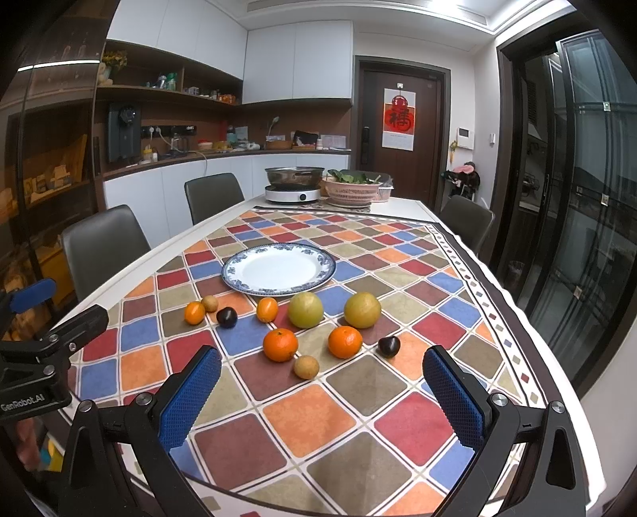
* **the large green-yellow fruit at pixel x=305, y=309_width:** 0.049 m.
* **less depth (the steel pan vs the small tan fruit at pixel x=209, y=303):** The small tan fruit.
* **the long table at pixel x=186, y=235 vs the dark plum farther:** The long table.
* **nearer item, the large green-yellow fruit at pixel x=305, y=309 vs the empty blue-rimmed plate:** The large green-yellow fruit.
* **range to the oval orange fruit at pixel x=266, y=309:** 0.323 m.
